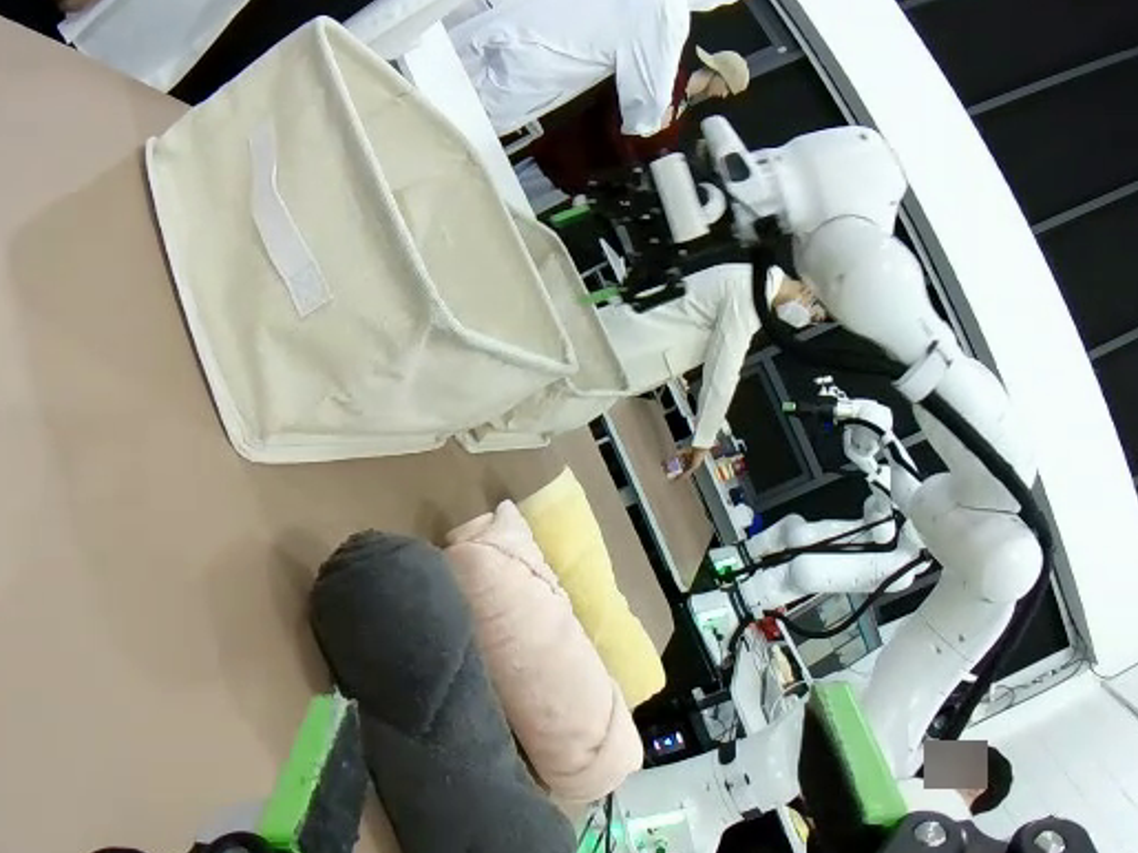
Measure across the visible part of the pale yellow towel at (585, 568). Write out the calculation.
Actual span ≈ 20.4 cm
Edge pixels: (545, 486), (648, 694)
Apparent span = √((648 − 545)² + (694 − 486)²) = 232 px
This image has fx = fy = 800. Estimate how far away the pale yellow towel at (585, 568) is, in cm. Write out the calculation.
Distance from the camera = focal length × actual span / apparent span = 800 × 20.4 / 232 = 70.3 cm
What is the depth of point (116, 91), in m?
0.392
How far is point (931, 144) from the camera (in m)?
3.615
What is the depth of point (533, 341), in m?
0.633
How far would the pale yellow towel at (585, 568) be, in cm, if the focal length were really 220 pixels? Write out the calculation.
Distance from the camera = focal length × actual span / apparent span = 220 × 20.4 / 232 = 19.3 cm
